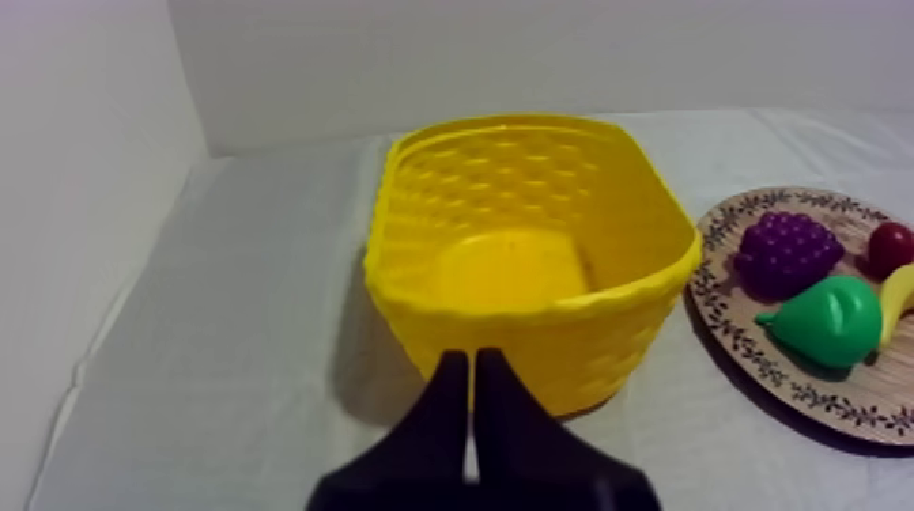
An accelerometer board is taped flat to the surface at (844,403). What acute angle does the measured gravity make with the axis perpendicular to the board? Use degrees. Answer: 7 degrees
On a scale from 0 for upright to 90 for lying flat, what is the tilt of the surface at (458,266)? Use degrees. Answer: 86 degrees
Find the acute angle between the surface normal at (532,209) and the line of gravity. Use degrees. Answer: 75 degrees
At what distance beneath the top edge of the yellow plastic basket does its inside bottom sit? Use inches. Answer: 4 inches
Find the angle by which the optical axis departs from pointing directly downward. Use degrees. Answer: 52 degrees
